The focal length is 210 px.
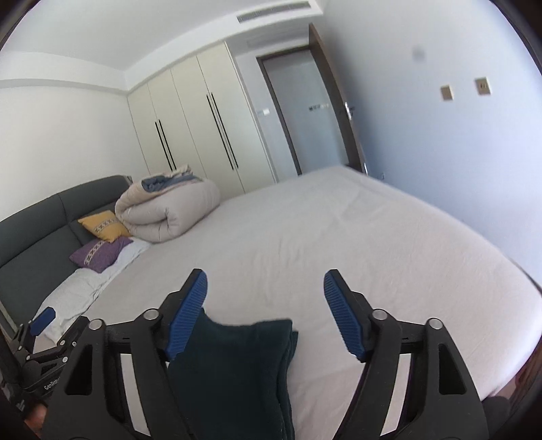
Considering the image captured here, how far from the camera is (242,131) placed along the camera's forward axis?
2490mm

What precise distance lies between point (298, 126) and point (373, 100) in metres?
1.96

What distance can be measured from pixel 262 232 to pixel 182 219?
2.216 feet

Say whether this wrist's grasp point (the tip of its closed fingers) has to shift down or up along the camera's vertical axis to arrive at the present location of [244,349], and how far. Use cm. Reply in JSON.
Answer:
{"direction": "down", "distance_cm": 19.3}

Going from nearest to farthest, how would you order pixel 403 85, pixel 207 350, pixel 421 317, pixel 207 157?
1. pixel 421 317
2. pixel 207 350
3. pixel 403 85
4. pixel 207 157

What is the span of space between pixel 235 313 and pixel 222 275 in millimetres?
205

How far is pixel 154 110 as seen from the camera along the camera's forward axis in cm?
245.3

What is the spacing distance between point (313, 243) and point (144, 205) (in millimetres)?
1251

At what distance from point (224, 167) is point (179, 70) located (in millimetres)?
1613

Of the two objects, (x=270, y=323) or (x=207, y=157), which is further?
(x=207, y=157)

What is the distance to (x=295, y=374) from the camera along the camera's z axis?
0.26m

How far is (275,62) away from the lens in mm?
2833

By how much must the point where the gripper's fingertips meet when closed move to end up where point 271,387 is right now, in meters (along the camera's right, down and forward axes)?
(0.005, 0.205, 0.107)

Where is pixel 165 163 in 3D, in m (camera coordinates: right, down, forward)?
(-1.480, -0.850, 2.749)

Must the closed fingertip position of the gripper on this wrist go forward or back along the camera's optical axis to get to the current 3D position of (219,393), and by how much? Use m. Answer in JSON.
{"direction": "forward", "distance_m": 0.113}

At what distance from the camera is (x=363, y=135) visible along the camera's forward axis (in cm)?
202.6

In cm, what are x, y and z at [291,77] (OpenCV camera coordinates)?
(43.1, -252.9, 306.3)

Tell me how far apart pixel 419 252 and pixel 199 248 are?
0.87 metres

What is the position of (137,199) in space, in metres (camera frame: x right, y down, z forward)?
(-0.950, -0.158, 1.333)

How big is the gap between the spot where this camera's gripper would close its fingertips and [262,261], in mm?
517

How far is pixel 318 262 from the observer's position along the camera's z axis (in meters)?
0.53

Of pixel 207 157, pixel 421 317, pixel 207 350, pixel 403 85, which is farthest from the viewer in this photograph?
pixel 207 157

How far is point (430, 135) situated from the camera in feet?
3.46

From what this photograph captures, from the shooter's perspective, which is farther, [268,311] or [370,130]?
[370,130]

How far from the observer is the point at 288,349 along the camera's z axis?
11.84 inches

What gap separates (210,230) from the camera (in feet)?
3.82

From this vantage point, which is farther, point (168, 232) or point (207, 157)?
point (207, 157)
